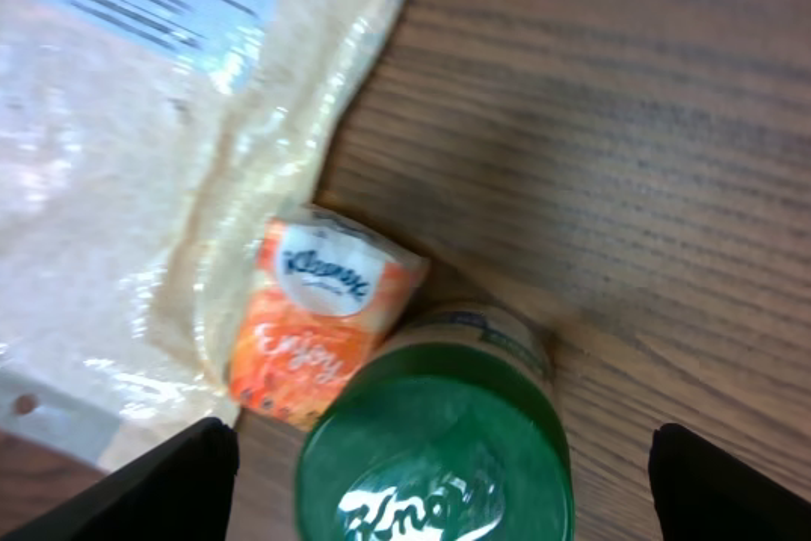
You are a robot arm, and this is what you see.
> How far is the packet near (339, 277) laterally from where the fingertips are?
My estimate is 1.5 inches to the left.
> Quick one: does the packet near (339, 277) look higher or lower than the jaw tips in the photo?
The packet near (339, 277) is higher in the photo.
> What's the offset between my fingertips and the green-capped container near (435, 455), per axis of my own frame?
The move is 0.1 inches to the left, 0.4 inches down and 0.4 inches forward.
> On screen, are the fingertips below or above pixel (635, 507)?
The fingertips appear above pixel (635, 507) in the shot.
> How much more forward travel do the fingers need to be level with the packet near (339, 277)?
2.9 inches from the fingertips.
